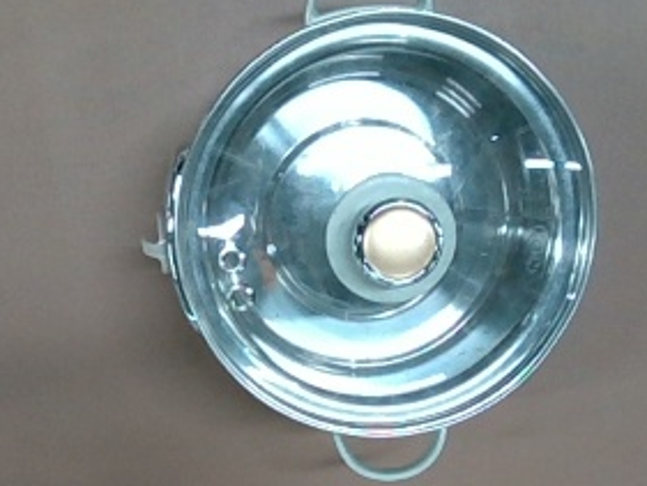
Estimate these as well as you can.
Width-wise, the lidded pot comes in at 24.1 cm.
